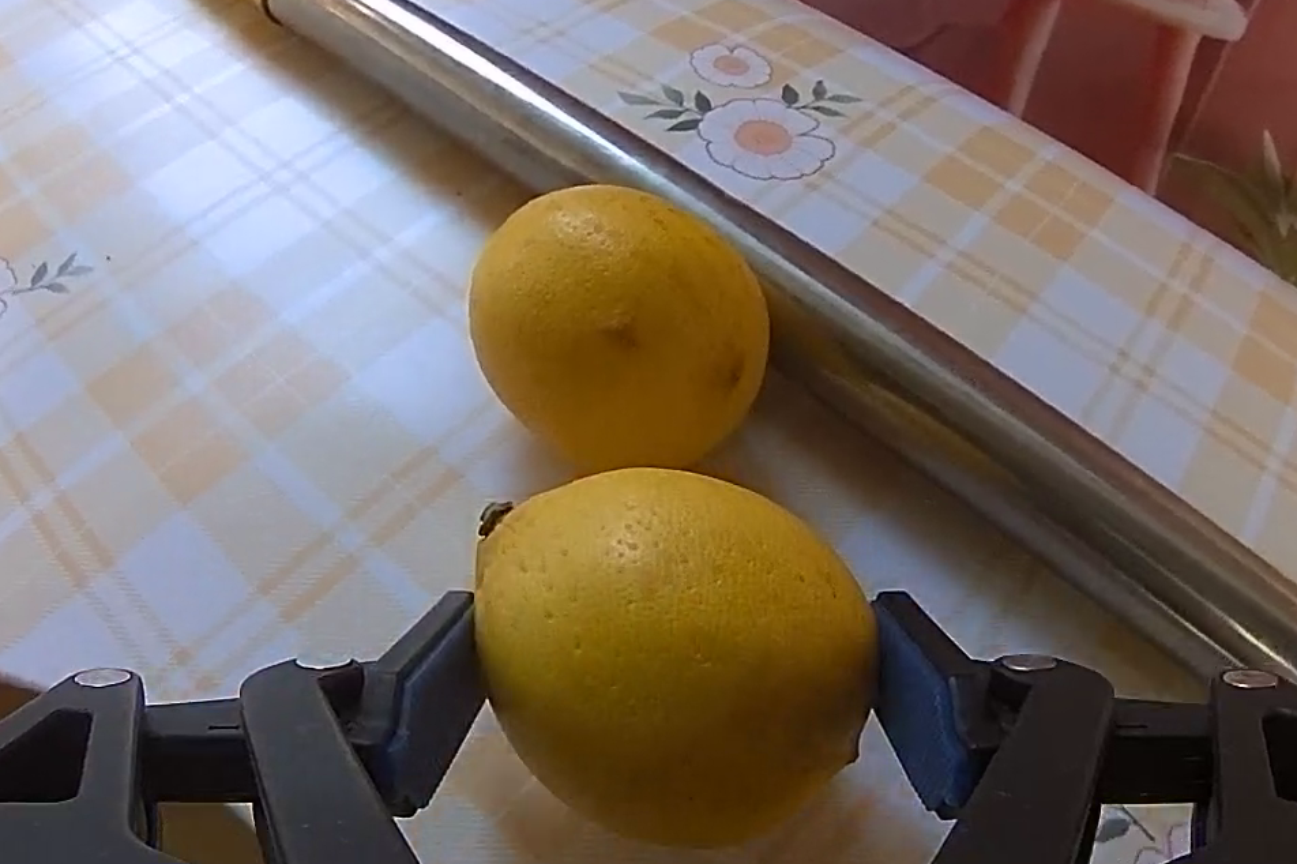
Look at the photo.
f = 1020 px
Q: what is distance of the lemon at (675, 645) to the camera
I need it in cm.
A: 11.4 cm or so.
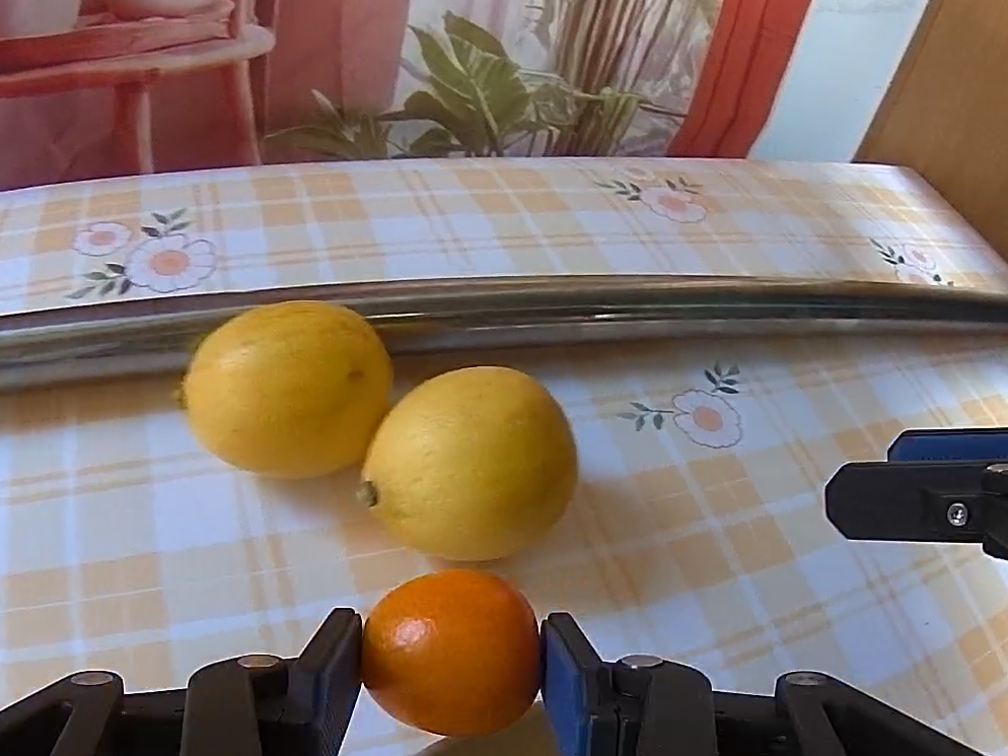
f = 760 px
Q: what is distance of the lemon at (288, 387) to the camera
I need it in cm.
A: 20.6 cm or so.
